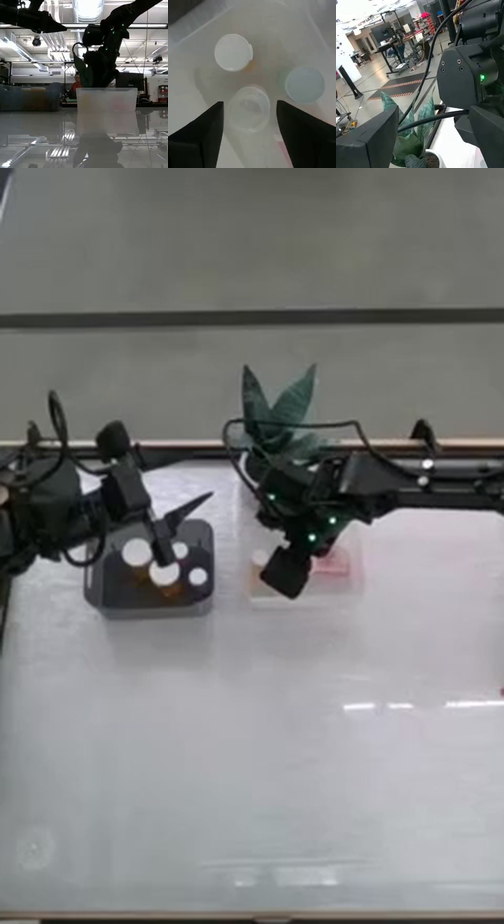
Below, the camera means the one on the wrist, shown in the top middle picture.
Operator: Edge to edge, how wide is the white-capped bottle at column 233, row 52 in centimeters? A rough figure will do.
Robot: 3
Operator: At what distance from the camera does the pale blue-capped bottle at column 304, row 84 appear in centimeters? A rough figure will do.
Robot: 10
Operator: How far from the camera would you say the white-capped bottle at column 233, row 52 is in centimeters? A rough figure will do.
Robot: 11
